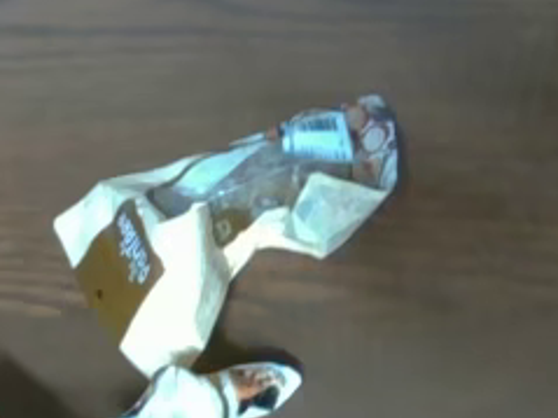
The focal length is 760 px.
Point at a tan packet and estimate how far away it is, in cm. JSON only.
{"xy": [164, 232], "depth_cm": 42.7}
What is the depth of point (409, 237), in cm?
44.7
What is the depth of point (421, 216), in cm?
45.1
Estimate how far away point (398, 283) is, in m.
0.439
